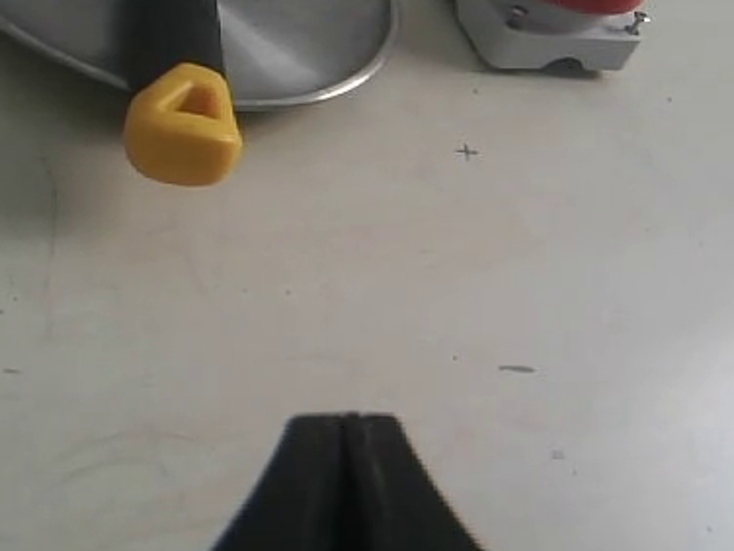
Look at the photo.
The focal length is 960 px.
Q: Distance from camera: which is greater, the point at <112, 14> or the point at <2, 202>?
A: the point at <112, 14>
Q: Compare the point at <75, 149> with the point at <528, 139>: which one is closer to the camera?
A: the point at <75, 149>
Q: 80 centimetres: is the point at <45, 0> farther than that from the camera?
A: nope
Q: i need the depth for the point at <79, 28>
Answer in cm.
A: 32.2 centimetres
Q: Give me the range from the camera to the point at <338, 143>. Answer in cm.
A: 34.5 centimetres
